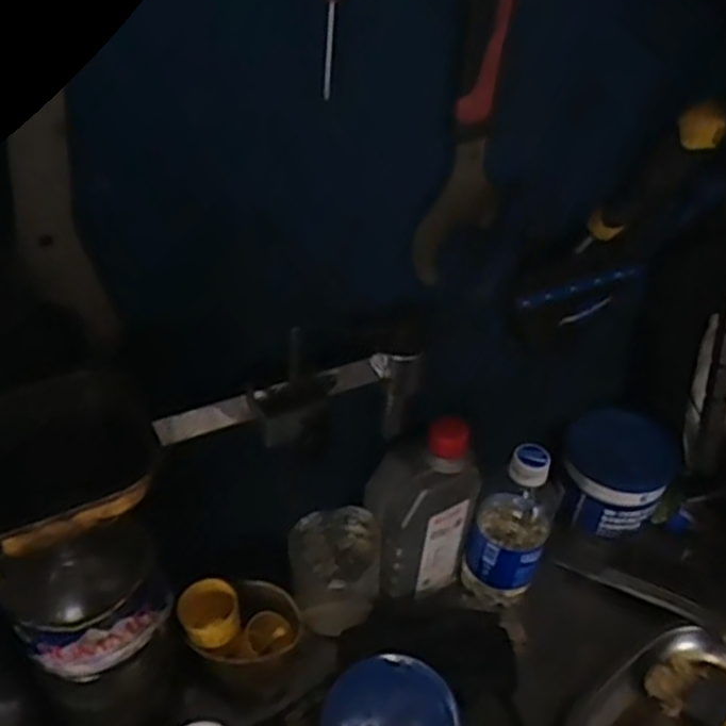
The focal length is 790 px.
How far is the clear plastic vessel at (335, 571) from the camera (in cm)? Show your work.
Endpoints: (335, 508), (335, 636)
True span ~ 10.1 cm
Span in the image = 636 - 508 = 128 px
Depth = focal length * true span / span in the image = 790 * 10.1 / 128 = 62.3 cm
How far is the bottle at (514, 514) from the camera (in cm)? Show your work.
Endpoints: (539, 444), (486, 603)
True span ~ 13.8 cm
Span in the image = sqrt((539 - 486)**2 + (603 - 444)**2) = 168 px
Depth = focal length * true span / span in the image = 790 * 13.8 / 168 = 64.9 cm
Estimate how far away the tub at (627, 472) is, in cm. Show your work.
Endpoints: (615, 407), (615, 537)
True span ~ 12.1 cm
Span in the image = 537 - 407 = 130 px
Depth = focal length * true span / span in the image = 790 * 12.1 / 130 = 73.5 cm
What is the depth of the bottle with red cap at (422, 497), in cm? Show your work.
Endpoints: (436, 420), (435, 593)
True span ~ 13.6 cm
Span in the image = sqrt((436 - 435)**2 + (593 - 420)**2) = 173 px
Depth = focal length * true span / span in the image = 790 * 13.6 / 173 = 62.1 cm
